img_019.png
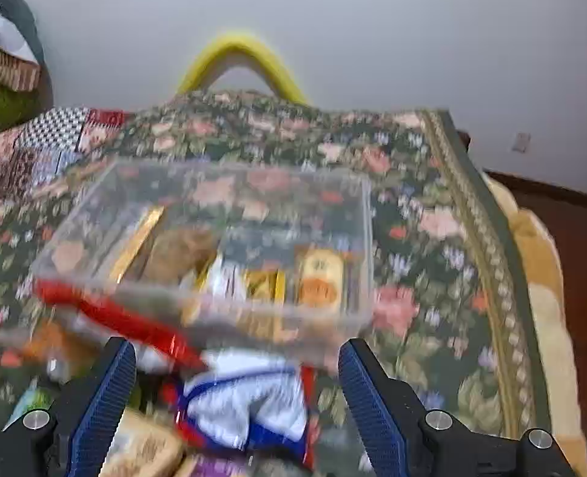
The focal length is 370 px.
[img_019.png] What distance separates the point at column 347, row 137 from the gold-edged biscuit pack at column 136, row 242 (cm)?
Roughly 39.8 cm
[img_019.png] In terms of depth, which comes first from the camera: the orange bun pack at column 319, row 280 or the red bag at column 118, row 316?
The red bag
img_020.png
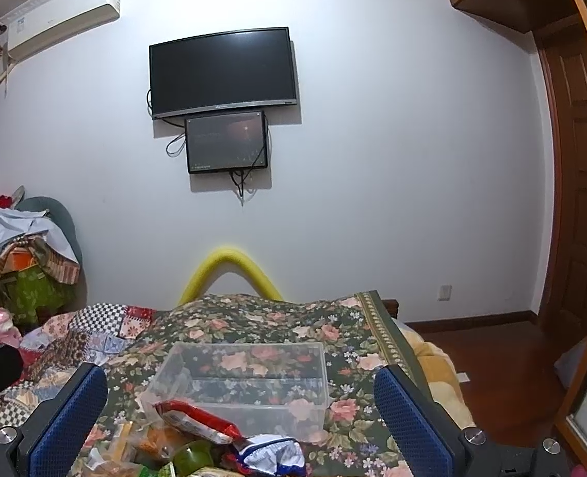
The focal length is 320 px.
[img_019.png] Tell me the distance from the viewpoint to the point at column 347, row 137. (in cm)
Roughly 59.6 cm
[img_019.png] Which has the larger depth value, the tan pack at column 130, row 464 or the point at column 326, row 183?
The point at column 326, row 183
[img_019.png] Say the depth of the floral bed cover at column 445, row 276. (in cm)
Roughly 34.5 cm
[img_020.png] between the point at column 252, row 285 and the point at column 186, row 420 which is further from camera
The point at column 252, row 285
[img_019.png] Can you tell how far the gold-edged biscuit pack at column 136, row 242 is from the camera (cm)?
Roughly 32.1 cm
